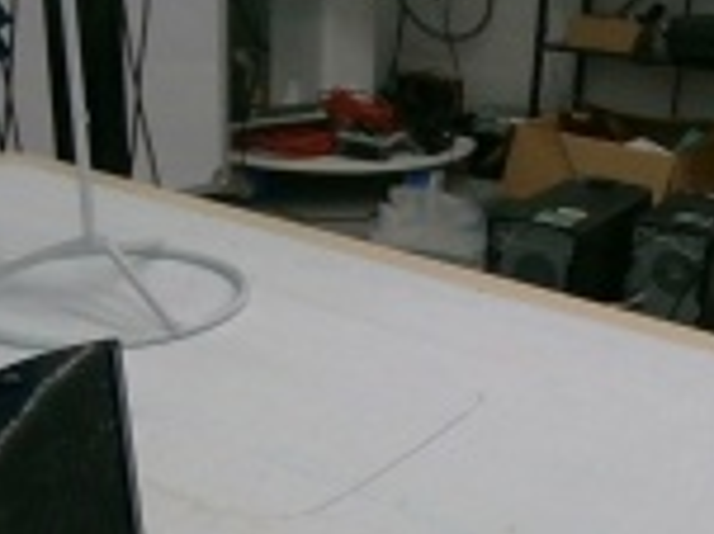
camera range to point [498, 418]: 0.4 m
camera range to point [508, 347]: 0.5 m
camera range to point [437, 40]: 3.6 m
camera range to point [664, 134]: 2.8 m
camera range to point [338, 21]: 3.2 m
